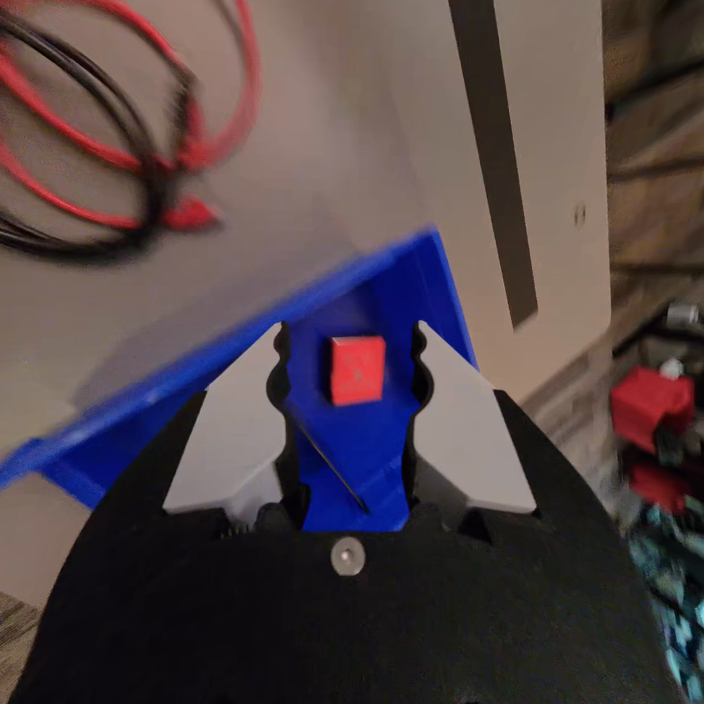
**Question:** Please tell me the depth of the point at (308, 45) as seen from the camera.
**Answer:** Maybe 8.6in.

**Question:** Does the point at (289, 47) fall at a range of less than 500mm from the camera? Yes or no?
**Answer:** Yes

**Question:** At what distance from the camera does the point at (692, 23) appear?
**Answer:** Close to 50.1in.

